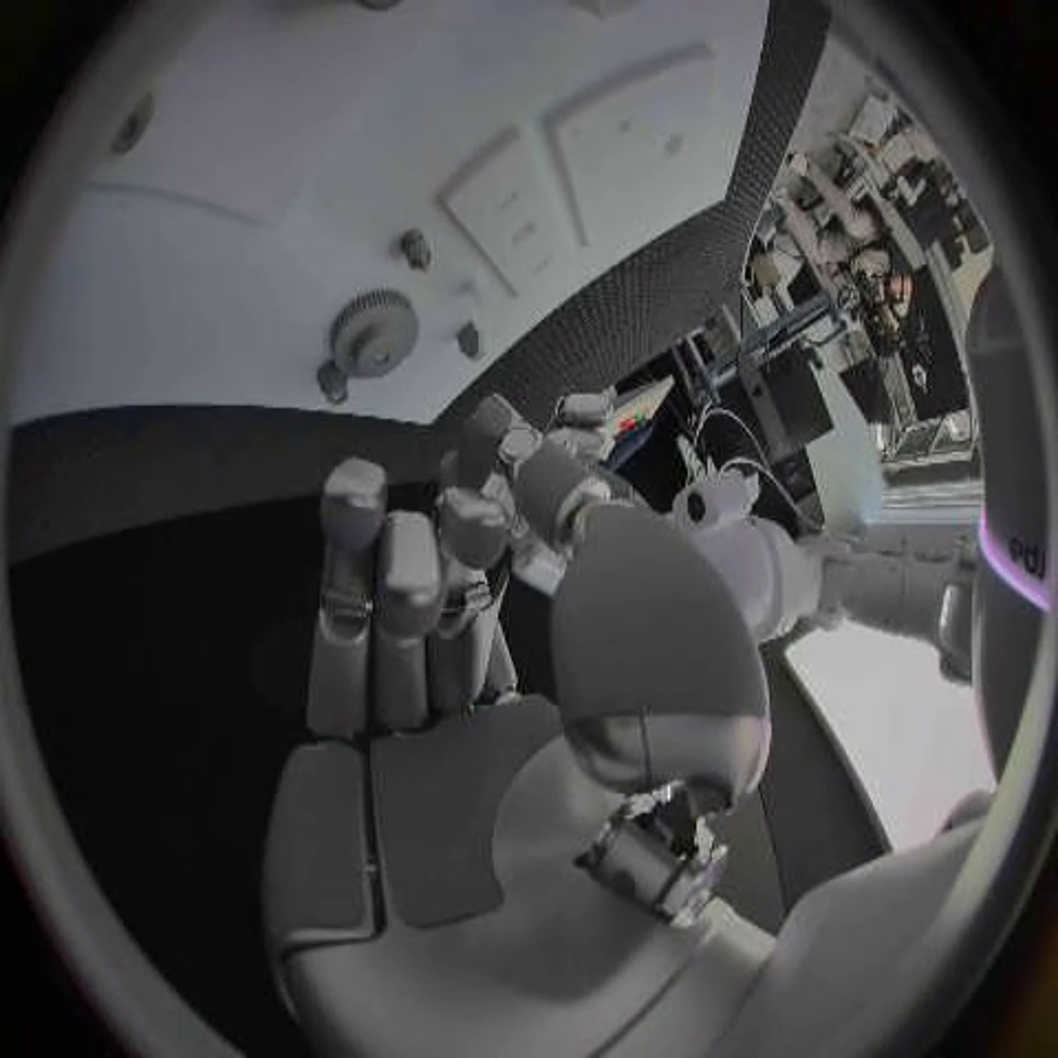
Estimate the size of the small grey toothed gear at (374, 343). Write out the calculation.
Actual size ~ 4.6 cm
Opposite edges: (374, 292), (374, 375)
Apparent size = 375 - 292 = 83 px
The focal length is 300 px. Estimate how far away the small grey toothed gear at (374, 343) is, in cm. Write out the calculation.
Depth = focal length * actual size / apparent size = 300 * 4.6 / 83 = 16.6 cm
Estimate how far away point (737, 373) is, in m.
0.928
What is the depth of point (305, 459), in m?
0.250
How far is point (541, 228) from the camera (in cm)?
16.1
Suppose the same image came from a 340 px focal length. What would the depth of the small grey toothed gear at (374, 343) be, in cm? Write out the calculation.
Depth = focal length * actual size / apparent size = 340 * 4.6 / 83 = 18.8 cm
